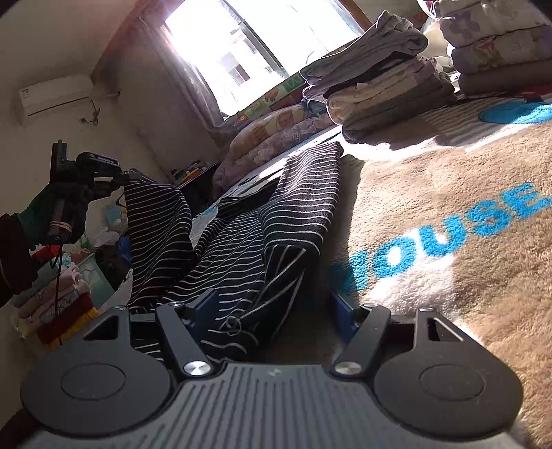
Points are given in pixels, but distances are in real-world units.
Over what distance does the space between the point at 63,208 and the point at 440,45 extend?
140.2cm

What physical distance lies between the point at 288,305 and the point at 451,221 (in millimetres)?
109

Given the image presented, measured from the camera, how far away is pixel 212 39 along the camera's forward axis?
1.629m

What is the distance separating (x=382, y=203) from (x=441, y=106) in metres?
0.321

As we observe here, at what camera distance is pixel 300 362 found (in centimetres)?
11.5

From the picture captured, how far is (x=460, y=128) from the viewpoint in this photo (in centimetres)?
21.8

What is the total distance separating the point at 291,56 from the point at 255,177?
116.9 cm

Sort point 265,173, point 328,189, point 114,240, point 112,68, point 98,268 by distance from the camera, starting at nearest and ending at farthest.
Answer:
point 328,189 < point 265,173 < point 98,268 < point 114,240 < point 112,68

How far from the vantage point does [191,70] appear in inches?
65.86

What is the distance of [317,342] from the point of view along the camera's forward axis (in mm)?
119

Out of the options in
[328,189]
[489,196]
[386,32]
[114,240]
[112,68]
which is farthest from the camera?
[112,68]

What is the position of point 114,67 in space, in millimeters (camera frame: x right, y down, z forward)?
(-1671, -1746, 1898)

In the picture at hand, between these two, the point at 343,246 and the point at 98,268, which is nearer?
the point at 343,246

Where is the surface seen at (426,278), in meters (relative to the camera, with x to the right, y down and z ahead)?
(0.074, 0.022, 0.107)

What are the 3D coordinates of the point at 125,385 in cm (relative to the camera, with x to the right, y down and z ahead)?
(-3.5, 3.6, 4.6)

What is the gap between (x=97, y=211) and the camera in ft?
5.597

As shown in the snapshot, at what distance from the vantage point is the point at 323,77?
1.438ft

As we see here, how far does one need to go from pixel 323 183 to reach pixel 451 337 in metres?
0.213

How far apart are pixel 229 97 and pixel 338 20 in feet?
3.441

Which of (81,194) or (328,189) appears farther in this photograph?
(81,194)

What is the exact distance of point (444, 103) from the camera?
338mm

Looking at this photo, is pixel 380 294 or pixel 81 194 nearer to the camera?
pixel 380 294

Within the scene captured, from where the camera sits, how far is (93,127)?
1.863m
